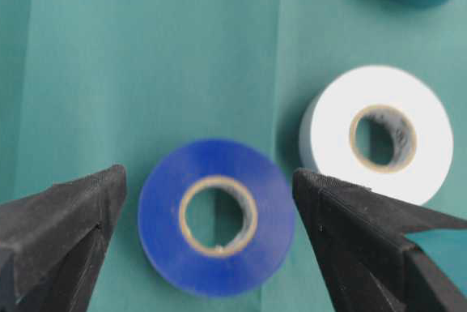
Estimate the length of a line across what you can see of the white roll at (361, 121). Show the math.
Real size ≈ 7.5 cm
Endpoints: (311, 104), (451, 153)
Apparent size = √((451 − 311)² + (153 − 104)²) = 148 px
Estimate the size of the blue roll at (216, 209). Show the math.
Real size ≈ 6.9 cm
Endpoints: (216, 139), (216, 296)
Apparent size = 296 − 139 = 157 px
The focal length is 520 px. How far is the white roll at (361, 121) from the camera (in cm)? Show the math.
Distance = focal length × real size ÷ apparent size = 520 × 7.5 ÷ 148 = 26.4 cm
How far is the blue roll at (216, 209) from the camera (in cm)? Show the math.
Distance = focal length × real size ÷ apparent size = 520 × 6.9 ÷ 157 = 22.9 cm
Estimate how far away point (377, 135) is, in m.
0.27
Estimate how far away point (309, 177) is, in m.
0.16
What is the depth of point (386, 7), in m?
0.29
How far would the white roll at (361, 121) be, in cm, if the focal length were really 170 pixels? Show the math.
Distance = focal length × real size ÷ apparent size = 170 × 7.5 ÷ 148 = 8.6 cm
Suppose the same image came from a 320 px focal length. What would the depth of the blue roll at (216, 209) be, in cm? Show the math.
Distance = focal length × real size ÷ apparent size = 320 × 6.9 ÷ 157 = 14.1 cm
